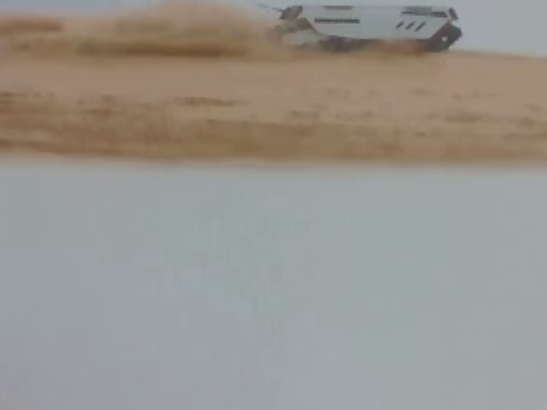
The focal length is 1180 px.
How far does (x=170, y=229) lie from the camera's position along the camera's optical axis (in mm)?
259

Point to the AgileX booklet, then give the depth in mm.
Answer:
[311,254], 259 mm

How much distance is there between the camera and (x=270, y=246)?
0.849 feet

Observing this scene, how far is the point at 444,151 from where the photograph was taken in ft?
0.97

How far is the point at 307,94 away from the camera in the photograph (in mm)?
308

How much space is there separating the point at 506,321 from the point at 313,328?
0.135ft

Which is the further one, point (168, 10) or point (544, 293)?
point (168, 10)

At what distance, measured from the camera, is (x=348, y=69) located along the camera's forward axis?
0.32 m

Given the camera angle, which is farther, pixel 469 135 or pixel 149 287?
pixel 469 135

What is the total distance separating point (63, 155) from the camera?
275mm

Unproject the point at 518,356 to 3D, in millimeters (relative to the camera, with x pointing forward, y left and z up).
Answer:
(243, -49, -31)

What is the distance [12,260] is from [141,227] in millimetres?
30

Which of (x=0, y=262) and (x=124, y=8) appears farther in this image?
(x=124, y=8)

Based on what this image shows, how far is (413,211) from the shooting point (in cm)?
27.5

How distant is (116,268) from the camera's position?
9.72 inches

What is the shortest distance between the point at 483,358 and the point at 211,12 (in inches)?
5.55

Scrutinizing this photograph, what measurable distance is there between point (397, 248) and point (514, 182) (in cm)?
4.1

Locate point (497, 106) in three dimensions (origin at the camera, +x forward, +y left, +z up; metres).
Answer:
(0.313, -0.057, 0.025)
